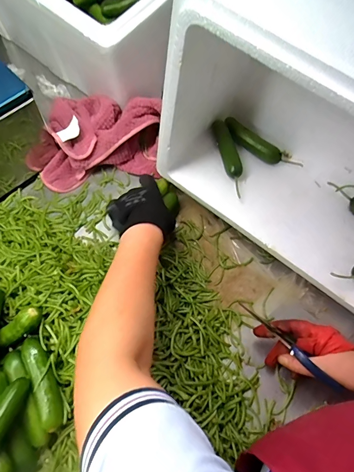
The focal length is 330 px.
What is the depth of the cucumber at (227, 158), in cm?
56.6
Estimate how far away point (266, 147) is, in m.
0.568
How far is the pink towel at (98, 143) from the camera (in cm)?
61.0
